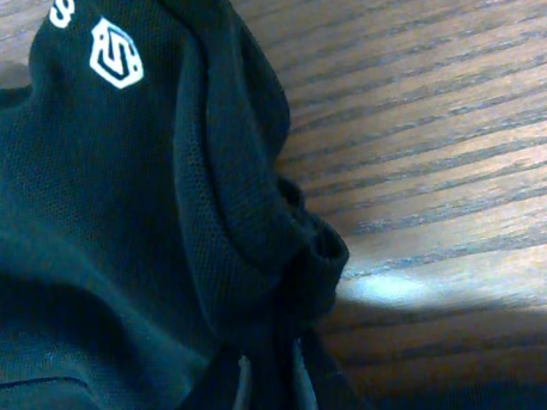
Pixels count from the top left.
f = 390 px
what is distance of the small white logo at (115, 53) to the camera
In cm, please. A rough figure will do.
10 centimetres

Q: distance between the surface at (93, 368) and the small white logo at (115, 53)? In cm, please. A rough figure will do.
9 centimetres

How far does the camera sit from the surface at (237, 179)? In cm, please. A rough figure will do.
9 centimetres

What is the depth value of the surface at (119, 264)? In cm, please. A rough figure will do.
11 centimetres

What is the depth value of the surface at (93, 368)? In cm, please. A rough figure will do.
12 centimetres

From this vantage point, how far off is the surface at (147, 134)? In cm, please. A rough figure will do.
10 centimetres

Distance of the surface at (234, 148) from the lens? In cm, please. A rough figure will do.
9 centimetres

